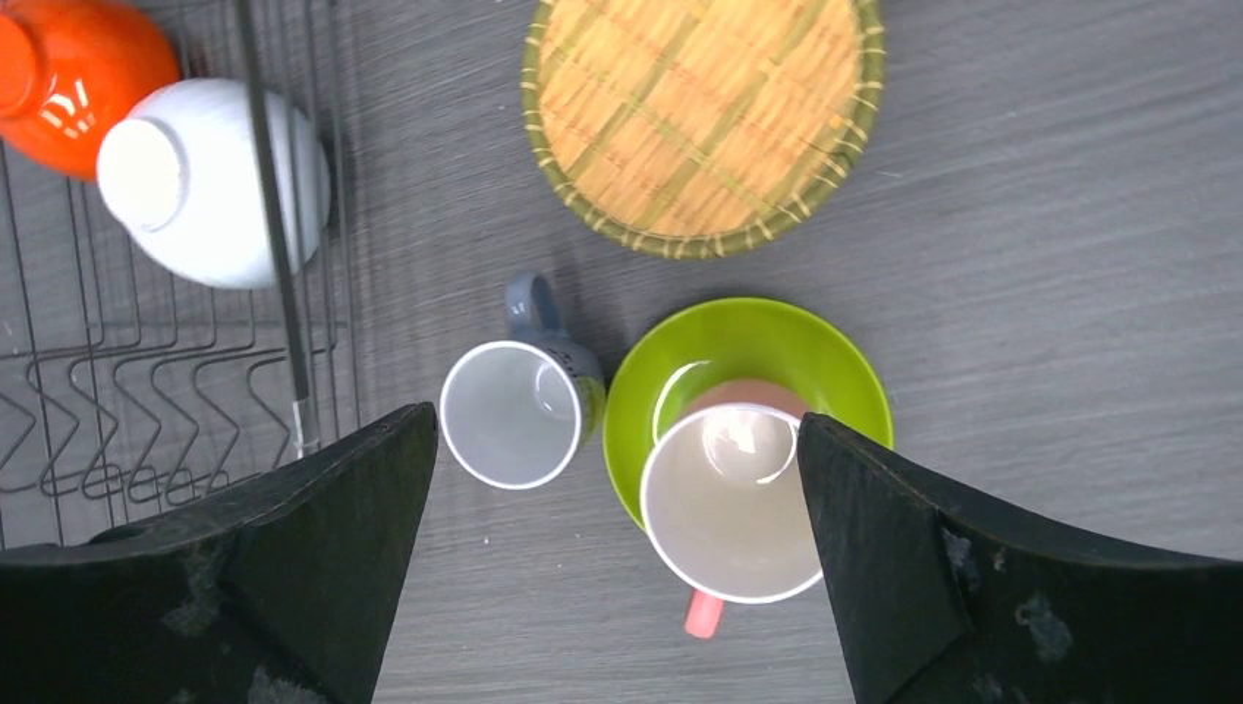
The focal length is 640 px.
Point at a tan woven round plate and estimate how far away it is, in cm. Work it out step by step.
Position in the image: (701, 101)
Edge pixels: (528, 129), (869, 129)
Size in pixels = 869 - 528 = 341 px
Real size ≈ 17.1 cm
Depth = focal length * real size / size in pixels = 640 * 17.1 / 341 = 32.1 cm
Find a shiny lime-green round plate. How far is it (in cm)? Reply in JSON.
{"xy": [736, 338], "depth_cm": 33.5}
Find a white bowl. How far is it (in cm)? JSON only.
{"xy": [179, 169], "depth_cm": 30.4}
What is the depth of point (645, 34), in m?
0.33
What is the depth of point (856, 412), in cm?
32.5
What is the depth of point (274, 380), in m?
0.42
